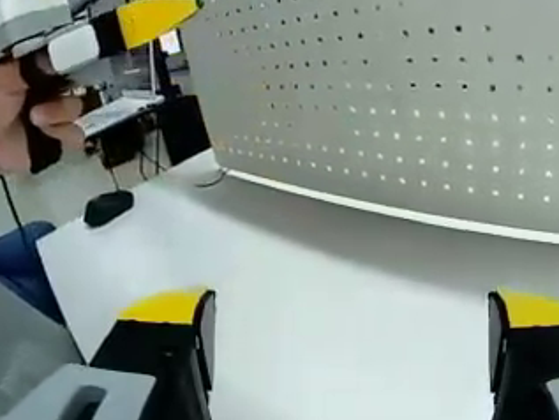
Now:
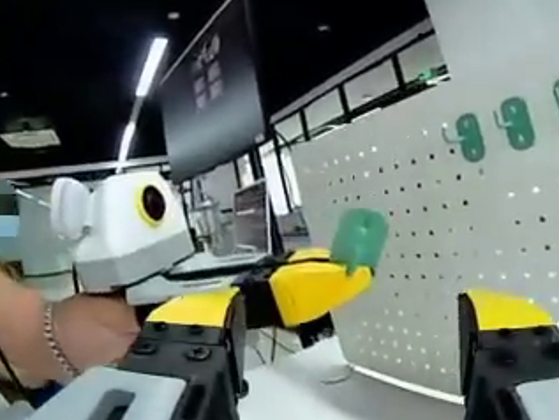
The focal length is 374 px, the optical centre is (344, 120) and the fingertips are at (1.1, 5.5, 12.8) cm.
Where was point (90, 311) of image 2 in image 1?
out of view
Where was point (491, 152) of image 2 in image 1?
out of view
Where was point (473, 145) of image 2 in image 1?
out of view
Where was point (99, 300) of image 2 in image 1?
out of view
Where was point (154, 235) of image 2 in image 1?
[39, 4]
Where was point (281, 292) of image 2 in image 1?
[125, 25]
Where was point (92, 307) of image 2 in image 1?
out of view
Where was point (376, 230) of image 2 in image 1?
out of view
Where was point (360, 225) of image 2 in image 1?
out of view
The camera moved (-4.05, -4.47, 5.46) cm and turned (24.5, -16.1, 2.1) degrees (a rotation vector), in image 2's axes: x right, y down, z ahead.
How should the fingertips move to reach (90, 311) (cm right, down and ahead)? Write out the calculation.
Match in image 1: out of view, so can't triangulate
Depth ≈ 16.2 cm
Right of the camera ≈ -15.0 cm
Down from the camera ≈ 11.3 cm
Offset = (right, down, depth) - fingertips = (-15.0, 11.3, 16.2) - (1.1, 5.5, 12.8) = (-16.1, 5.8, 3.4) cm
Would the fingertips close on that exact spot? no
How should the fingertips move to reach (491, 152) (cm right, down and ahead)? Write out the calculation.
Match in image 1: out of view, so can't triangulate
Depth ≈ 31.2 cm
Right of the camera ≈ 13.0 cm
Down from the camera ≈ 2.9 cm
Offset = (right, down, depth) - fingertips = (13.0, 2.9, 31.2) - (1.1, 5.5, 12.8) = (11.9, -2.6, 18.4) cm
Would the fingertips close on that exact spot? no
